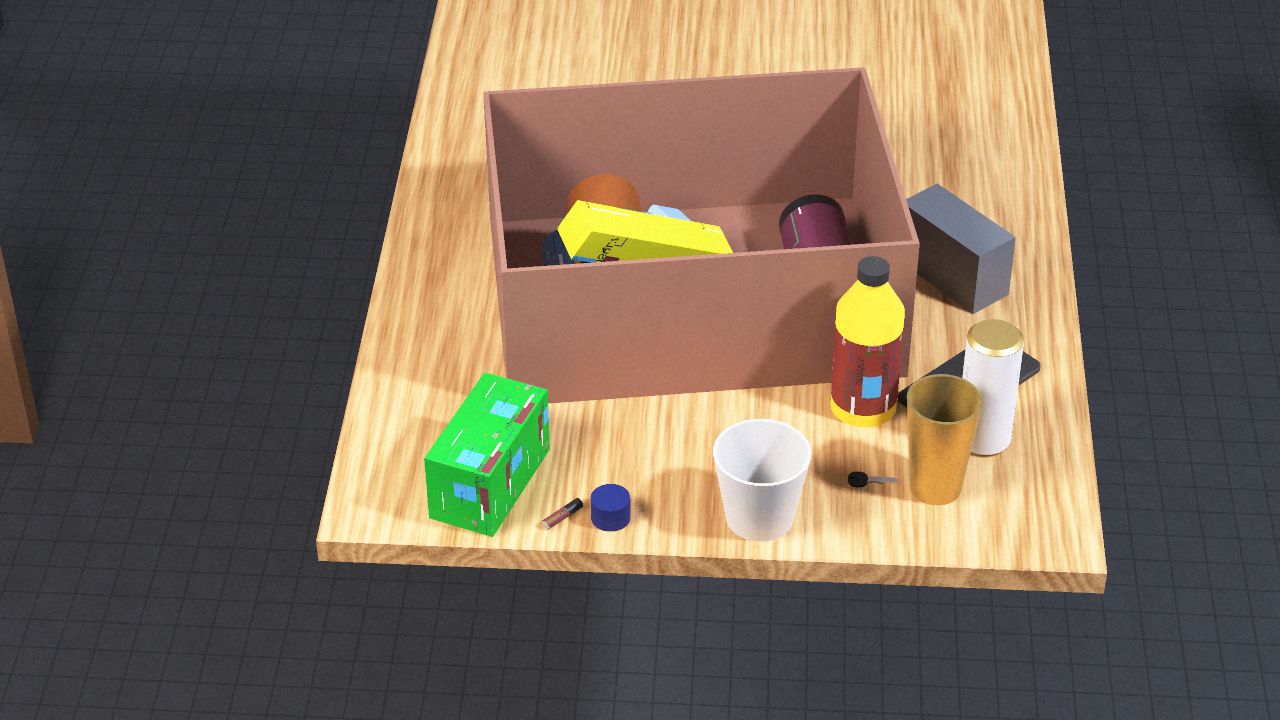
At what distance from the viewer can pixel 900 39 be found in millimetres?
2949

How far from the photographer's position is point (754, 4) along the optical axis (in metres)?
3.008

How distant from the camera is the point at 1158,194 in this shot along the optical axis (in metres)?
4.208

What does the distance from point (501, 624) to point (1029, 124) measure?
1106 millimetres

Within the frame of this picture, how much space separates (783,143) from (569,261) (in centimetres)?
28.2

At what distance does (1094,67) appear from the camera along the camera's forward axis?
4.496 metres

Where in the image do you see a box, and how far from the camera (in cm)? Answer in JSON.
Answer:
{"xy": [487, 454], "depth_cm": 229.2}

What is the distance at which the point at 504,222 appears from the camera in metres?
2.679

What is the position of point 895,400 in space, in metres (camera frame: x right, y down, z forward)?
(0.250, 0.040, 2.436)

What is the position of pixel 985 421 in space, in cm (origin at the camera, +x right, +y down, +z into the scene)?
(32.9, 5.9, 237.0)

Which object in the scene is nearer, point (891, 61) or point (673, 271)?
point (673, 271)

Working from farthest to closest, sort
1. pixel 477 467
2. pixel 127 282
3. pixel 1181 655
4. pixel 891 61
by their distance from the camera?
pixel 127 282
pixel 1181 655
pixel 891 61
pixel 477 467

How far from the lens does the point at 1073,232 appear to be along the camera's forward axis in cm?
413.0

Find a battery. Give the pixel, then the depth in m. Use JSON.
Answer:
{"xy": [562, 513], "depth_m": 2.332}

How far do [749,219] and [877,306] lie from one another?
36.3 cm

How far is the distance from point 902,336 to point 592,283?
0.992 ft

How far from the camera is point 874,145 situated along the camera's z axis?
2553 mm

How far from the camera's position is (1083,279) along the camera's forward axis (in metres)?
4.037
